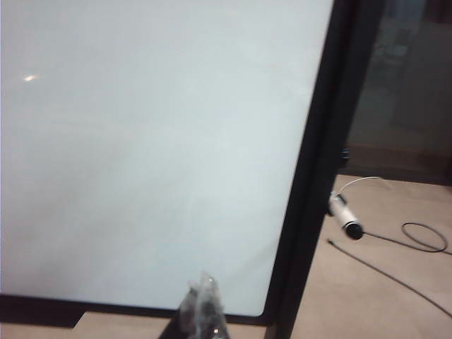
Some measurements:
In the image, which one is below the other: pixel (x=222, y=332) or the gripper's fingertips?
pixel (x=222, y=332)
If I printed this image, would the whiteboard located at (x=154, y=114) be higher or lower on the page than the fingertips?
higher
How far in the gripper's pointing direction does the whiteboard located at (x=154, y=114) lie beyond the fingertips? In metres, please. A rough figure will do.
0.20
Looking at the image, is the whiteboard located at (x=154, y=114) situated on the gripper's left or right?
left
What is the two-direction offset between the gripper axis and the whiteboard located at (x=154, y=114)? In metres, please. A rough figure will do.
left 0.06; down 0.03
